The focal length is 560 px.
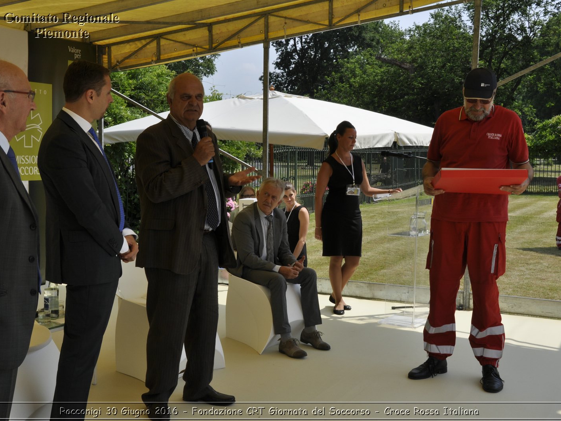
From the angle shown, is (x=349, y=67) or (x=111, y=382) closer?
(x=111, y=382)

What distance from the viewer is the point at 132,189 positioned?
11771 mm

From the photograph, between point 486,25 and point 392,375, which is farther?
point 486,25

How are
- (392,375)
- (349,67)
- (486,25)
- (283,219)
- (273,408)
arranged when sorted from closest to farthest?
(273,408) < (392,375) < (283,219) < (486,25) < (349,67)

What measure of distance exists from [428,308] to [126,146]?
823 centimetres

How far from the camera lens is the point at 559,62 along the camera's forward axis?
19.5m

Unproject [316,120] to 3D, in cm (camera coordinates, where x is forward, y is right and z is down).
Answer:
(646, 41, -104)

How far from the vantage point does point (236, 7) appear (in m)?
5.41

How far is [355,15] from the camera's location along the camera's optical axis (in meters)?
5.23

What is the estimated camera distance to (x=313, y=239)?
16928 mm

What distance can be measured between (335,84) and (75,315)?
28.0m

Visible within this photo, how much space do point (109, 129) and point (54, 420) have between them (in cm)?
629

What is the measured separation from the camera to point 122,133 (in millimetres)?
7800

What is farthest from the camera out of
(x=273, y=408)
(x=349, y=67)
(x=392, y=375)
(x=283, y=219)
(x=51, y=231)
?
(x=349, y=67)

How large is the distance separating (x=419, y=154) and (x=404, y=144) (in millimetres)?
11918

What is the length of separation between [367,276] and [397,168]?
6273 millimetres

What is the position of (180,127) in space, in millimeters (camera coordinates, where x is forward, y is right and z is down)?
(3014, -539, -447)

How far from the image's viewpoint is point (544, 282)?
1263 centimetres

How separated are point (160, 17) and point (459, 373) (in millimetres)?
4632

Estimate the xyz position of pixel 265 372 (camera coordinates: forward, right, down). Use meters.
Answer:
(3.84, -0.10, 1.11)

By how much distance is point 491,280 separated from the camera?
3539mm

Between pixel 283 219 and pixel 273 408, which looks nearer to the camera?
pixel 273 408

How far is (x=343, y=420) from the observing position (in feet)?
10.1
